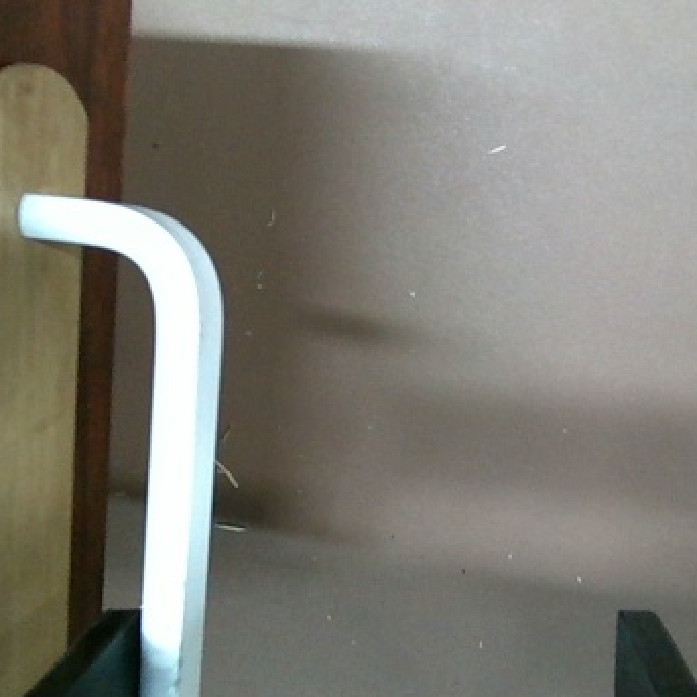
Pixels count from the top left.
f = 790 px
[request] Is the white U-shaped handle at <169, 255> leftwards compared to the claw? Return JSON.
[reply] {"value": true}
